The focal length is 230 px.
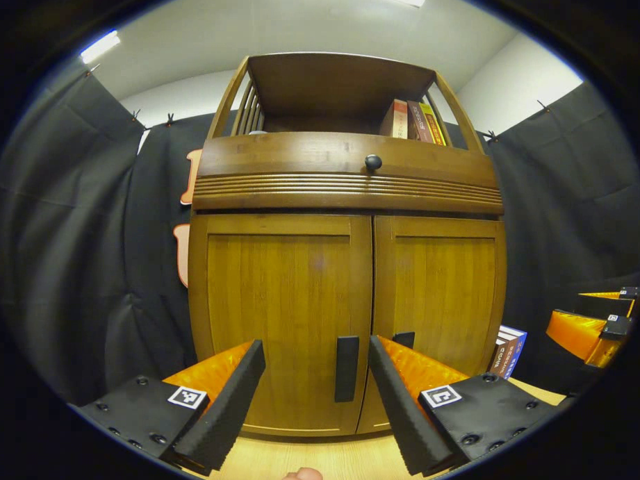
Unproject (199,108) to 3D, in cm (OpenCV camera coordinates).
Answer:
(-81.3, -102.2, 108.9)

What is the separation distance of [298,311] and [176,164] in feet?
3.163

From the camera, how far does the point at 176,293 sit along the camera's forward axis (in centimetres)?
79.5

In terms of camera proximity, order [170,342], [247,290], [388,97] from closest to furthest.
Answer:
[247,290] → [388,97] → [170,342]

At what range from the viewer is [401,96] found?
1.903ft

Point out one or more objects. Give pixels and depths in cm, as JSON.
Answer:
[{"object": "closed shoe cabinet", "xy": [350, 265], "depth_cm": 31.5}]

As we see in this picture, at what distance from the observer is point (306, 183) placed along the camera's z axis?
0.320 meters

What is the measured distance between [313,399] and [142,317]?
831 mm

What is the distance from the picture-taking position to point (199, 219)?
0.302m

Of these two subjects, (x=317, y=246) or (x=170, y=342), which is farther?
(x=170, y=342)

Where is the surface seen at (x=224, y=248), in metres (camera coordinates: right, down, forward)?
(-0.140, 0.014, 0.304)

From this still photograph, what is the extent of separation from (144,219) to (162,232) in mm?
114

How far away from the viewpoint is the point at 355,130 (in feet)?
2.399

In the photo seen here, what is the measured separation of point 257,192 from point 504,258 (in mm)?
462

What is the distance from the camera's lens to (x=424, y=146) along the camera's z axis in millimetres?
342

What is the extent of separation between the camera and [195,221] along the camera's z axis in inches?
11.86

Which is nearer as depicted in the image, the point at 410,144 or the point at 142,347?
the point at 410,144

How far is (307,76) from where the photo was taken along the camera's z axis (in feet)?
1.699
